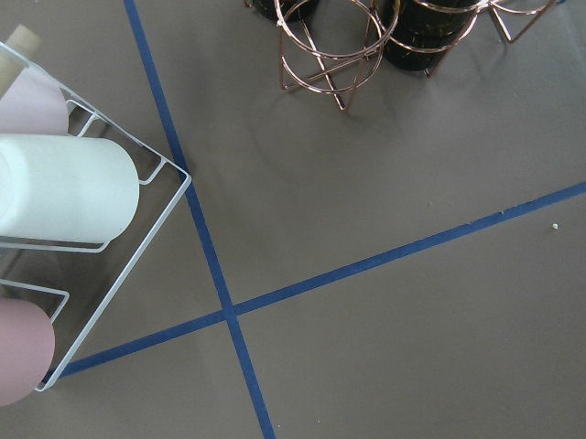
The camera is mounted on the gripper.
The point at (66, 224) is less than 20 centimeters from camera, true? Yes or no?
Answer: No.
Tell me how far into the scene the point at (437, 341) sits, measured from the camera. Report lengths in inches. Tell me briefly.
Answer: From the viewpoint of this photo, the point at (437, 341) is 15.1 inches away.
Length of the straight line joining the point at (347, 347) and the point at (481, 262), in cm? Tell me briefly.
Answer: Measured point to point, the point at (347, 347) and the point at (481, 262) are 14.6 centimeters apart.
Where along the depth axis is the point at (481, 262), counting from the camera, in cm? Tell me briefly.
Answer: The point at (481, 262) appears at a camera distance of 39.2 centimeters.
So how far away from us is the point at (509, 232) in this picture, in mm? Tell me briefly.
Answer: The distance between the lens and the point at (509, 232) is 395 millimeters.
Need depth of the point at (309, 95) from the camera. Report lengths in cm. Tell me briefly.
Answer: The distance from the camera to the point at (309, 95) is 40.5 centimeters.
